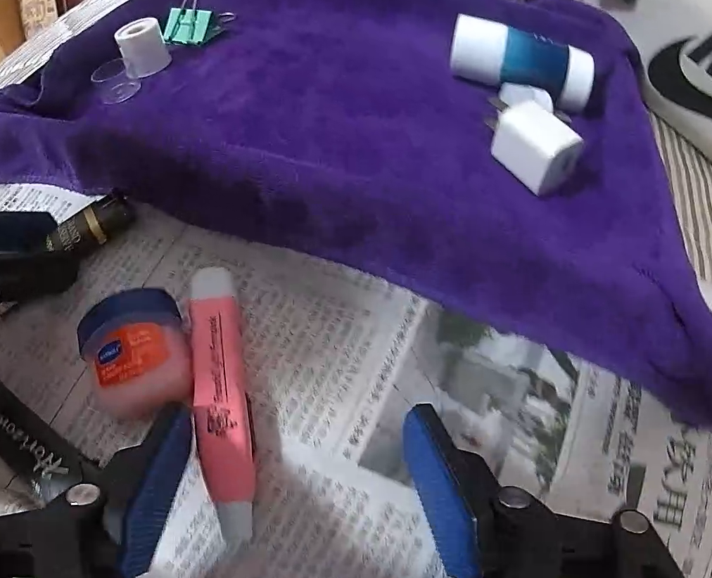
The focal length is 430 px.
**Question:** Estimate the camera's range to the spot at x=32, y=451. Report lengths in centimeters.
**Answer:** approximately 10 centimeters

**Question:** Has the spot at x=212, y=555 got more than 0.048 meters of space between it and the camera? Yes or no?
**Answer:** yes

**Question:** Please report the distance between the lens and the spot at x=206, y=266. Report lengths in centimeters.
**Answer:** approximately 15 centimeters

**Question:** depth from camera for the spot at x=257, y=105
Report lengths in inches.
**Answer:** approximately 8 inches

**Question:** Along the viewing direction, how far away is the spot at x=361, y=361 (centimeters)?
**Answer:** approximately 14 centimeters

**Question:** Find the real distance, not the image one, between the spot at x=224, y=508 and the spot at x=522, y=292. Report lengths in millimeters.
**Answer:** approximately 106 millimeters

